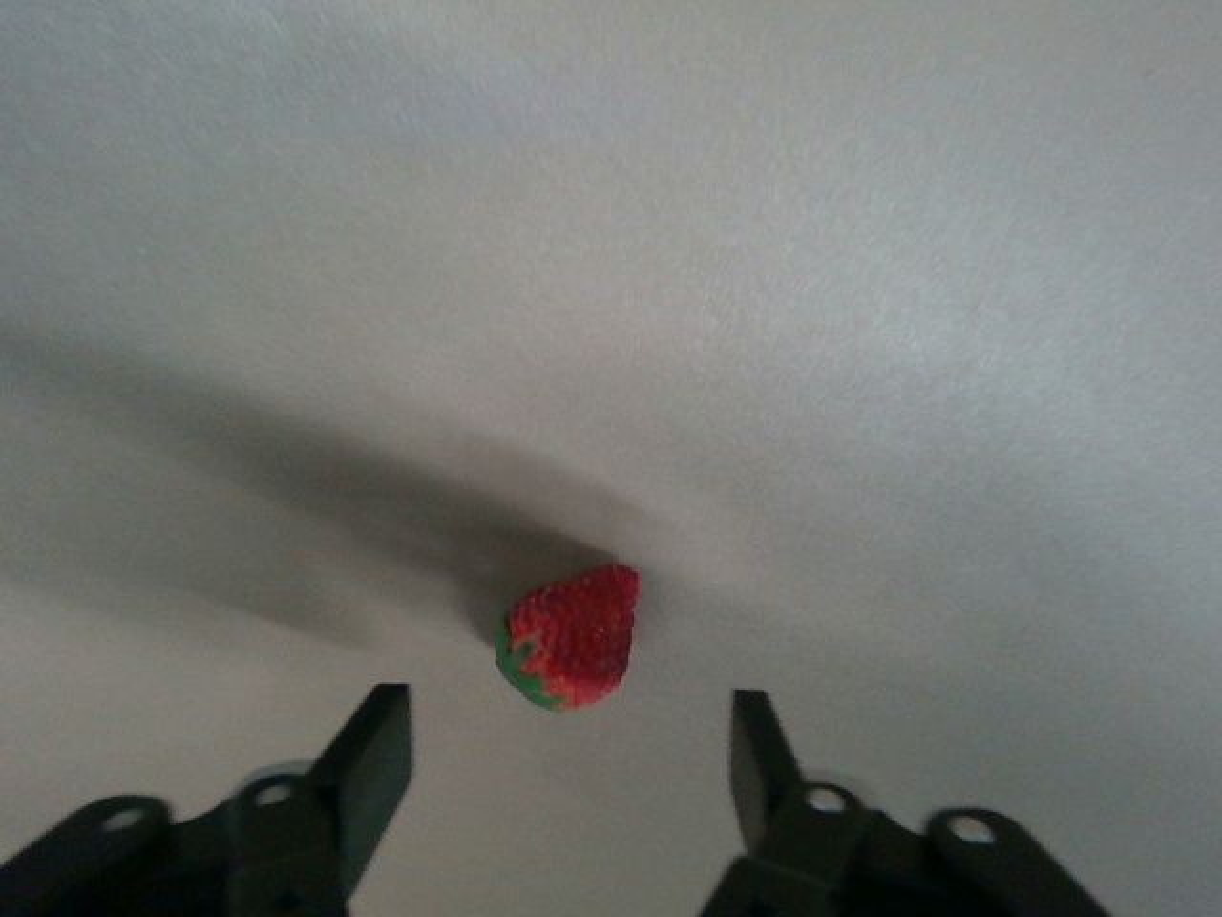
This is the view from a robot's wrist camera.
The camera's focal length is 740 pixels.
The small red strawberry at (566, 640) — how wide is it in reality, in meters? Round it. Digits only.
0.03
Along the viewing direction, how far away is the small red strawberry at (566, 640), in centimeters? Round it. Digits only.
17
